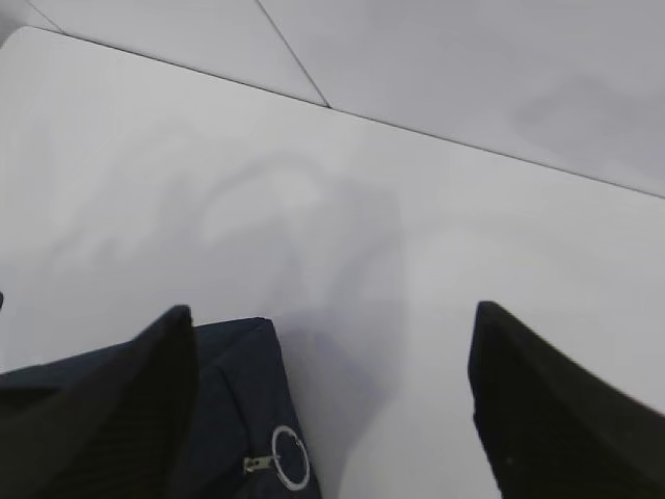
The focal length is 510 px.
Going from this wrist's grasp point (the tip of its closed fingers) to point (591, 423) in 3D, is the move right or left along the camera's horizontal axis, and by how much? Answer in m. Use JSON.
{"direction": "right", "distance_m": 0.037}

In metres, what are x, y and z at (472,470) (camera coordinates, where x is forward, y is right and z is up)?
(0.281, 0.075, -0.131)

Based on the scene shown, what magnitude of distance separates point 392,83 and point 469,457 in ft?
0.747

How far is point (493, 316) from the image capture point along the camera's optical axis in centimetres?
10.7

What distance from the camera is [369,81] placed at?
13.42 inches

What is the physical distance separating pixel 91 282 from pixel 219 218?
0.133m

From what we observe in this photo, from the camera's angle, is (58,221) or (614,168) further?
(58,221)

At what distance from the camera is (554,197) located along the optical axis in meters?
0.324

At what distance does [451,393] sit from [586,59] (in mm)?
193

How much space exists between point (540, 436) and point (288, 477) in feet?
0.752

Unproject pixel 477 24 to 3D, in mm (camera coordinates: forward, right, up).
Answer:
(236, 66, 95)

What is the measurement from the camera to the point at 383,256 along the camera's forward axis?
35.7 cm

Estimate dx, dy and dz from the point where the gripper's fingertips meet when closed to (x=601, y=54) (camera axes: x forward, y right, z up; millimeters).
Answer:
(93, 112, 99)

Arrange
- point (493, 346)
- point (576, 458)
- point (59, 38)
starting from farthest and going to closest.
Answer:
point (59, 38) > point (493, 346) > point (576, 458)

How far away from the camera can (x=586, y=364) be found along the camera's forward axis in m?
0.284

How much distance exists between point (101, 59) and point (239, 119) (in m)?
0.240

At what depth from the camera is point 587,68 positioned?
0.226 metres

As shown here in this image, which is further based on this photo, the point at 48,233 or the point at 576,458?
the point at 48,233

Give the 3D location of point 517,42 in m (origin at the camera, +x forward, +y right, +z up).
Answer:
(0.234, 0.083, 0.086)

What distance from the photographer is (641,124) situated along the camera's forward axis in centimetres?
24.4

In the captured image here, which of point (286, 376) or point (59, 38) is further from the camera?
point (59, 38)

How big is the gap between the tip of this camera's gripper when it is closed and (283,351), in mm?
245

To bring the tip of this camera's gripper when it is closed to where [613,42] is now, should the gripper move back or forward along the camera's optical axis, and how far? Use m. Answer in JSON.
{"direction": "forward", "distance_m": 0.084}

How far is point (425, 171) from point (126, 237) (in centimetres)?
27.4

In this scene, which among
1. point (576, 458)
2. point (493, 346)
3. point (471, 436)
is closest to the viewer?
point (576, 458)

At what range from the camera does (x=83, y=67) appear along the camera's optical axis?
1.970 feet

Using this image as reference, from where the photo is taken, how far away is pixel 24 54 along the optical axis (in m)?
0.667
